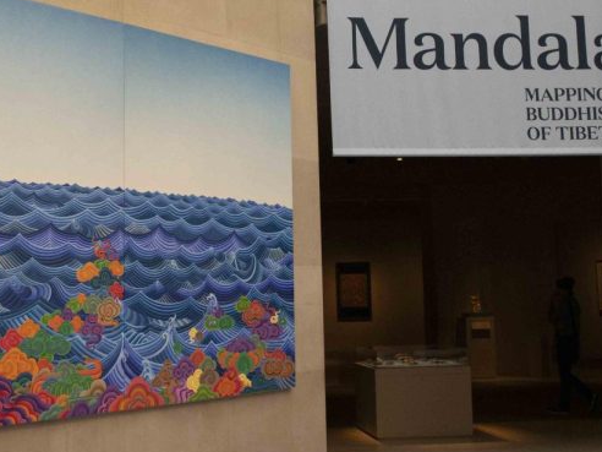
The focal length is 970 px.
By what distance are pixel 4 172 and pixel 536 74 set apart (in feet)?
17.6

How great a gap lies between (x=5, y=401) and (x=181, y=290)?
167 cm

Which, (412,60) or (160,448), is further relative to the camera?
(412,60)

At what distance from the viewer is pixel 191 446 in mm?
7035

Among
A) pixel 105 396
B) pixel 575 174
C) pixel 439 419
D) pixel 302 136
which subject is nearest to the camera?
pixel 105 396

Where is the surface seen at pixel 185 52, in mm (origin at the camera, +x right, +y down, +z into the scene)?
(-860, -1297, 7119)

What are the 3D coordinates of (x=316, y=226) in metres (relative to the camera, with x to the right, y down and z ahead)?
(0.12, -0.01, 8.39)

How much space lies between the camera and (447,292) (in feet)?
60.6

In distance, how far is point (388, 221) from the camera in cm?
1855

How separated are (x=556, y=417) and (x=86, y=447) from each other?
327 inches

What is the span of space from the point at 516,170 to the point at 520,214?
3.13 ft

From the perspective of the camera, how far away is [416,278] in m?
18.4

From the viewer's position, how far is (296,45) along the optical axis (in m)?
8.33

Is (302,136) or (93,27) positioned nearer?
(93,27)

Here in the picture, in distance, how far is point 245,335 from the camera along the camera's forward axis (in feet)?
24.6

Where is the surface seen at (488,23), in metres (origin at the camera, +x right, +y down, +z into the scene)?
(1.71, -1.87, 9.14)

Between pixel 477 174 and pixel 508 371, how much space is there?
360 centimetres

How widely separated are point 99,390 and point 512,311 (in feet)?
43.3

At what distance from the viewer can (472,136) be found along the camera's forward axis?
904 centimetres

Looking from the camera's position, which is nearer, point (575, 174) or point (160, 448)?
point (160, 448)

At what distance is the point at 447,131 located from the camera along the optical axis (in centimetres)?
897

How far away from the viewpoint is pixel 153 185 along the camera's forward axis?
6.78 metres

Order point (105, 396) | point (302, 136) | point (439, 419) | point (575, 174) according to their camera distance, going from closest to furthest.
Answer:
point (105, 396) < point (302, 136) < point (439, 419) < point (575, 174)
